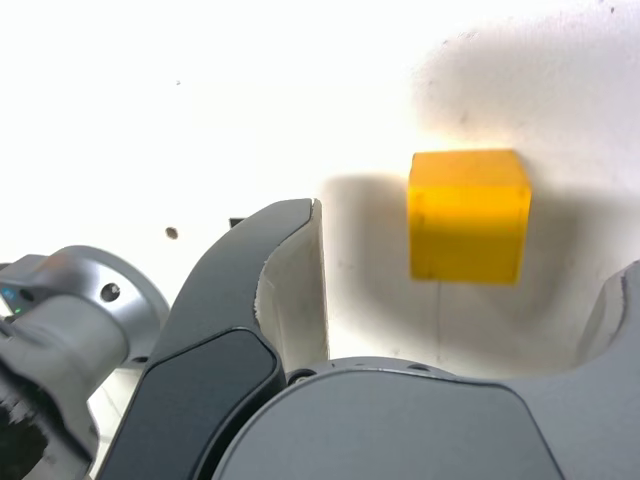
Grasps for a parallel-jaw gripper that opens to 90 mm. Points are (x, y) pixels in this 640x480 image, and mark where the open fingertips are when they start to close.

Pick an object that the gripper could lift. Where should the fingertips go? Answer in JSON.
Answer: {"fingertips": [[386, 203], [542, 203]]}

